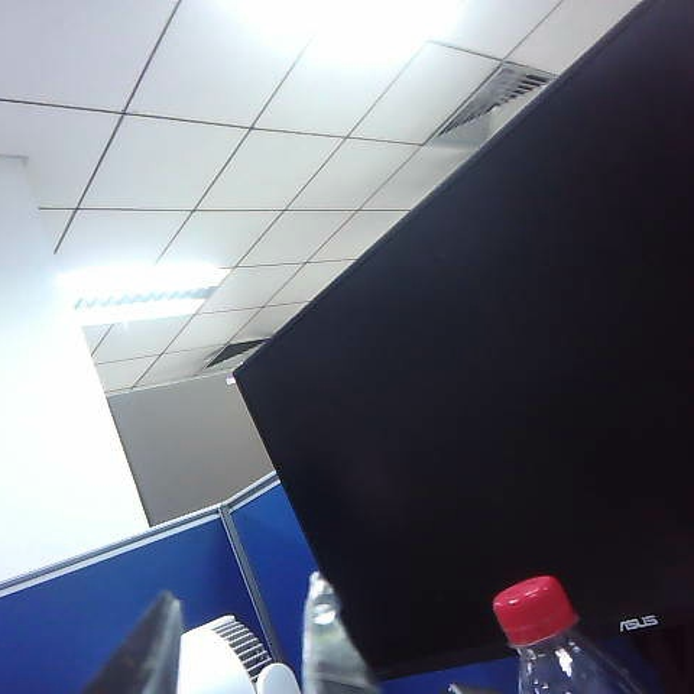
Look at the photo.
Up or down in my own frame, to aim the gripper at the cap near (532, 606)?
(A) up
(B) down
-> (B)
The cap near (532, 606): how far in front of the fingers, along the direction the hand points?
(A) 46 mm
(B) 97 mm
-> (B)
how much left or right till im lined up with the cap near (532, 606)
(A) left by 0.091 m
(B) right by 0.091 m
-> (B)
